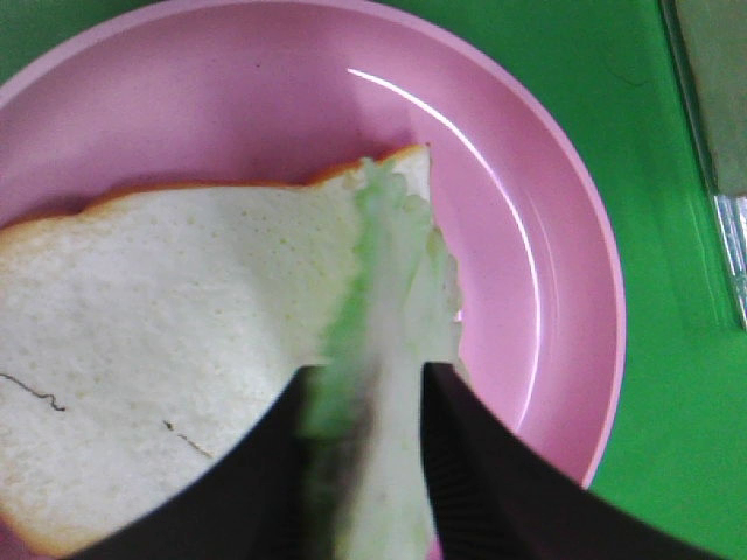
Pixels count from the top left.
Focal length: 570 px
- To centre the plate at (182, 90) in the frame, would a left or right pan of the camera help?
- Left.
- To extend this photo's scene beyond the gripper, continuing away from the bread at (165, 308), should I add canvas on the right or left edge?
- Right.
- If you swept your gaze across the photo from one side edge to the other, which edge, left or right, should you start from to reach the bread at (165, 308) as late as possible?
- Right.
